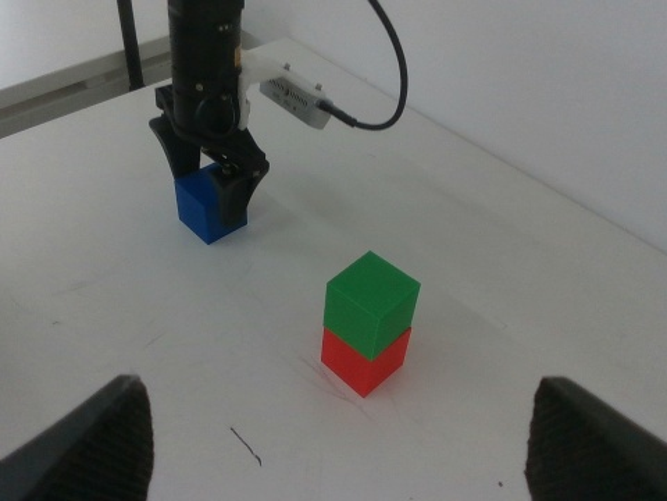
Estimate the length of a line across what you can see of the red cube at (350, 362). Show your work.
Real span ≈ 6.6 cm
Opposite edges: (323, 362), (402, 362)
Apparent span = 402 − 323 = 79 px
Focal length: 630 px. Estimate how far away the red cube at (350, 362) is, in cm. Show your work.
Depth = focal length × real span ÷ apparent span = 630 × 6.6 ÷ 79 = 52.6 cm
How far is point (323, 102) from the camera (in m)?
0.566
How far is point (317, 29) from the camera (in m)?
0.898
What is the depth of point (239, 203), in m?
0.596
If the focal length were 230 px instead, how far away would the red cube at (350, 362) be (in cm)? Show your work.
Depth = focal length × real span ÷ apparent span = 230 × 6.6 ÷ 79 = 19.2 cm
